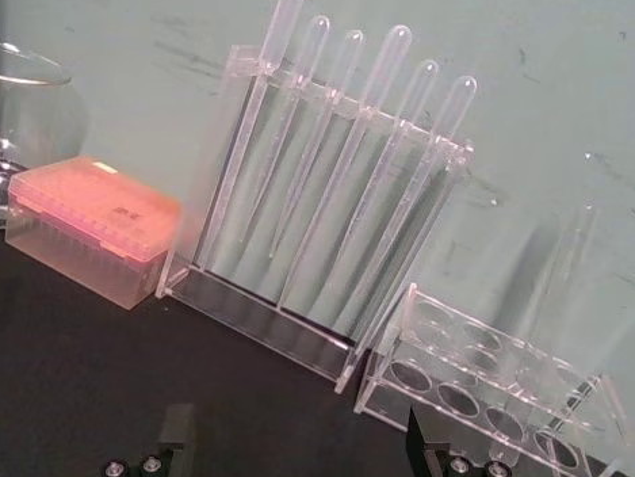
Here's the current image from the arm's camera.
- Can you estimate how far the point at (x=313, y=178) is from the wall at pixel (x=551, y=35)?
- 175 millimeters.
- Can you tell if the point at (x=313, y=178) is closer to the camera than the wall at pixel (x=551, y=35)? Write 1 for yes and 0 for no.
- 0
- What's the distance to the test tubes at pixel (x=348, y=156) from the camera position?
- 381 millimeters.
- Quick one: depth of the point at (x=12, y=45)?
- 423 millimeters.
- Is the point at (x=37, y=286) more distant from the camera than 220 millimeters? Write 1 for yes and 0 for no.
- 1
